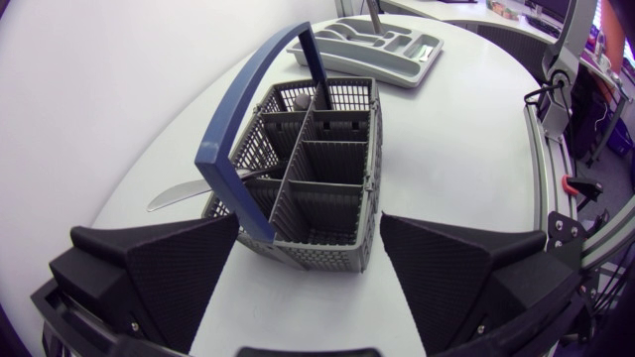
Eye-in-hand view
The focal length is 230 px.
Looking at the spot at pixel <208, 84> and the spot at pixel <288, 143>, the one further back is the spot at pixel <208, 84>.
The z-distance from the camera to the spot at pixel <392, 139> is 35 cm.
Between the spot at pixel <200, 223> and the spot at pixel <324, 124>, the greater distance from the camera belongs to the spot at pixel <324, 124>.
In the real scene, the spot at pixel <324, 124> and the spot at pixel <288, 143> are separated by 6 cm, point to point.
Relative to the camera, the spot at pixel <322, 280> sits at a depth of 24 cm.
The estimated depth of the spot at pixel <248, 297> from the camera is 25 cm.
